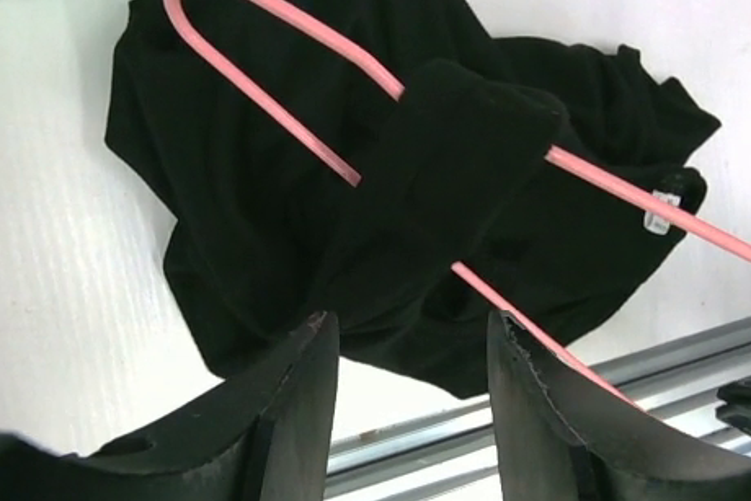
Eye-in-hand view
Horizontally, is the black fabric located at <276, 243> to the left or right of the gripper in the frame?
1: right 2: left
2: left
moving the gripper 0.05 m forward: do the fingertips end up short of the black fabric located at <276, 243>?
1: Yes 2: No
1: Yes
